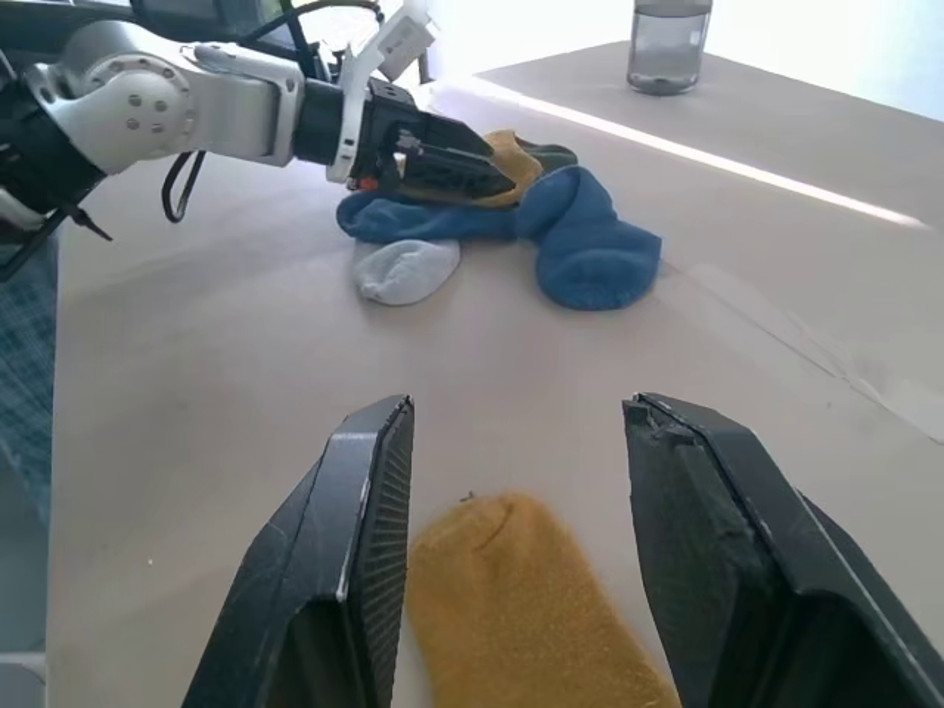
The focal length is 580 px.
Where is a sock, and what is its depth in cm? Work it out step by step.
Position in the image: (404, 272)
Edges: (353, 272), (452, 272)
Span in the image = 452 - 353 = 99 px
True span ~ 6.8 cm
Depth = focal length * true span / span in the image = 580 * 6.8 / 99 = 39.8 cm
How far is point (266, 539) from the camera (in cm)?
6.4
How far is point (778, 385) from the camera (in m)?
0.313
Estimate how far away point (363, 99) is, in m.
0.352
